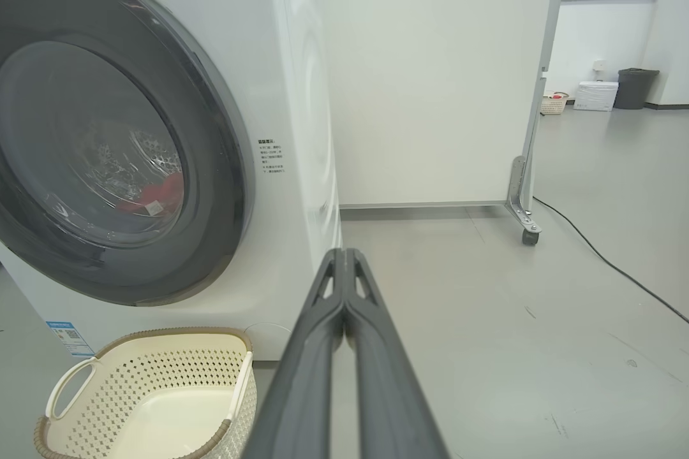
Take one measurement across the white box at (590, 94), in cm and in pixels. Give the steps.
Physical size: about 28.3 cm
Edge pixels: (575, 94), (615, 96)
Size in the image = sqrt((615 - 575)^2 + (96 - 94)^2) = 40 px
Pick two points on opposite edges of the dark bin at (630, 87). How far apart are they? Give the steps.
Physical size: about 22.1 cm
Edge pixels: (618, 86), (649, 91)
Size in the image = sqrt((649 - 618)^2 + (91 - 86)^2) = 31 px
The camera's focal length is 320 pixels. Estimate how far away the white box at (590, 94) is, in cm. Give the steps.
Distance = focal length * physical size / size in the image = 320 * 28.3 / 40 = 226.4 cm
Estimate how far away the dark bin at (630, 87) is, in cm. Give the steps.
Distance = focal length * physical size / size in the image = 320 * 22.1 / 31 = 228.1 cm
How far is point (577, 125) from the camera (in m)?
1.969
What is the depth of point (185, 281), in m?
0.451
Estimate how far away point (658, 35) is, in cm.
207.1
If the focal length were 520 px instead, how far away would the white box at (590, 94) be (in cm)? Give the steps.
Distance = focal length * physical size / size in the image = 520 * 28.3 / 40 = 367.9 cm
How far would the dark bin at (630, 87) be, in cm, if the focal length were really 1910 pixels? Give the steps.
Distance = focal length * physical size / size in the image = 1910 * 22.1 / 31 = 1361.6 cm
